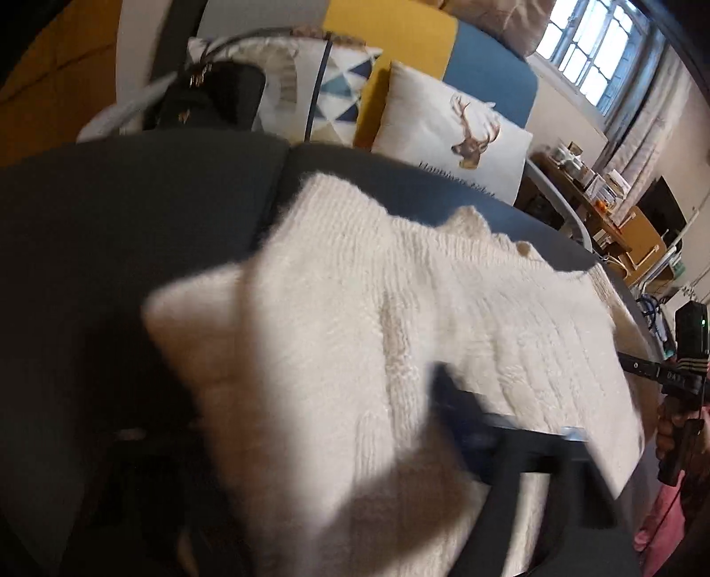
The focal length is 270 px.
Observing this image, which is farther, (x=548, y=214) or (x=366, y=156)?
(x=548, y=214)

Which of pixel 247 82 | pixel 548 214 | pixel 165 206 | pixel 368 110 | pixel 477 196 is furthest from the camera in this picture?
pixel 548 214

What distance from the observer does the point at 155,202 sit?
17.0cm

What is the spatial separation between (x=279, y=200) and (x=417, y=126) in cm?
56.4

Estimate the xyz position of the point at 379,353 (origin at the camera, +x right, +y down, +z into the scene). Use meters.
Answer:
(0.012, 0.023, 0.107)

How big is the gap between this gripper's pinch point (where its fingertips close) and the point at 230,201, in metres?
0.16

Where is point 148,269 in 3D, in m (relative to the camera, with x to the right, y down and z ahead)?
(-0.127, -0.017, 0.138)

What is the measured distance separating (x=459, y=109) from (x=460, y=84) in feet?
0.48

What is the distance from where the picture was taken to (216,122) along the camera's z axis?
1.406 feet

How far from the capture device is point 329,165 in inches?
10.19

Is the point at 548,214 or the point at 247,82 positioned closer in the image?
the point at 247,82

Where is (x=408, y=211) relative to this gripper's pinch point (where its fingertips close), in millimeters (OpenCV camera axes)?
(57, -116, 118)

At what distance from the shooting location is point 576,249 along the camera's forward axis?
0.39m

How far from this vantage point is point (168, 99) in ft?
1.37

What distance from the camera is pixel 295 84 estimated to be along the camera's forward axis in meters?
0.48

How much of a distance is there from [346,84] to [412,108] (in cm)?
17.7

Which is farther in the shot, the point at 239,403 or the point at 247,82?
the point at 247,82

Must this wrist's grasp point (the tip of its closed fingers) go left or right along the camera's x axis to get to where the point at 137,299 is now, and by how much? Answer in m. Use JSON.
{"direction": "left", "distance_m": 0.124}

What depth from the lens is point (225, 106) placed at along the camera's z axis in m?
0.41

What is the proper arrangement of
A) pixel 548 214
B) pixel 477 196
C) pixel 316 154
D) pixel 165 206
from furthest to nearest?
pixel 548 214 → pixel 477 196 → pixel 316 154 → pixel 165 206

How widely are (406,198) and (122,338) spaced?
26.8cm

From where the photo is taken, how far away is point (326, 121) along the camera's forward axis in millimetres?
562

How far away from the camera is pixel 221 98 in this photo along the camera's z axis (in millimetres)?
407

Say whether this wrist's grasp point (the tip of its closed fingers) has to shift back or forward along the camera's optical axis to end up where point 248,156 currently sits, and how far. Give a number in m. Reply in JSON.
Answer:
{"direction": "forward", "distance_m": 0.106}

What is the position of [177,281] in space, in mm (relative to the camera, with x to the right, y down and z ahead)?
(-103, -9, 140)

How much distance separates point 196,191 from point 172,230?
0.05 m

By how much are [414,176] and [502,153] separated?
580 mm
